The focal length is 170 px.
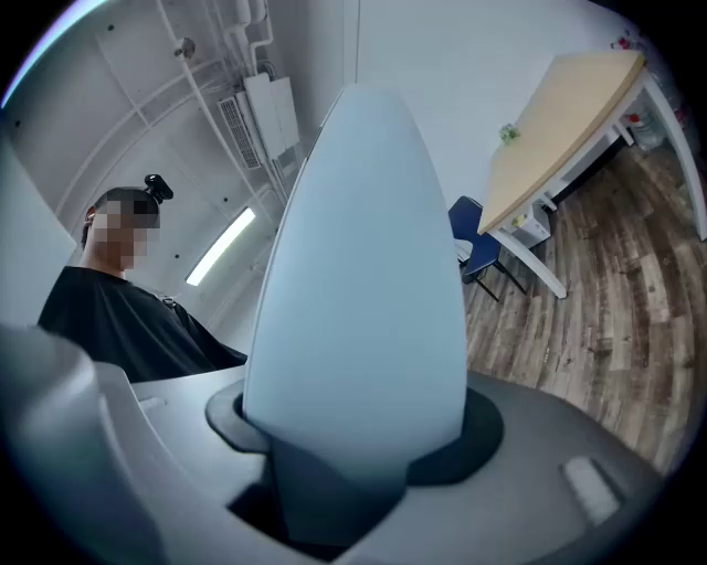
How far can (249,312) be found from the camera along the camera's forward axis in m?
3.379

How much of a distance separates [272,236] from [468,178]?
3760 millimetres

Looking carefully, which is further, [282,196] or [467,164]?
[282,196]

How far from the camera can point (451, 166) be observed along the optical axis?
1434 millimetres

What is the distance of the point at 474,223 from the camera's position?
132.5cm

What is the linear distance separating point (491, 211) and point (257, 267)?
3995 mm

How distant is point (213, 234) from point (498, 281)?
14.401 ft

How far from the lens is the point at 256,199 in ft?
7.891

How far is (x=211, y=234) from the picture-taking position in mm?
2419

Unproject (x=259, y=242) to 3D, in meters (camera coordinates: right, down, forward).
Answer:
(-2.042, -0.810, 3.353)

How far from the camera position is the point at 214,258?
2120 mm

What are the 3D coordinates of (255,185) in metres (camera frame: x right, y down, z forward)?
(-1.763, -1.709, 2.582)

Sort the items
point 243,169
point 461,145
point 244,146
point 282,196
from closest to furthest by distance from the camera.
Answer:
point 461,145 → point 244,146 → point 243,169 → point 282,196

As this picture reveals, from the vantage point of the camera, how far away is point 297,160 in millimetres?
2675

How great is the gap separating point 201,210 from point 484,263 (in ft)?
12.588

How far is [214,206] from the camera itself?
7.339 feet

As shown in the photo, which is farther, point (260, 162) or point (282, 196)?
point (282, 196)

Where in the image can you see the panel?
(359, 277)
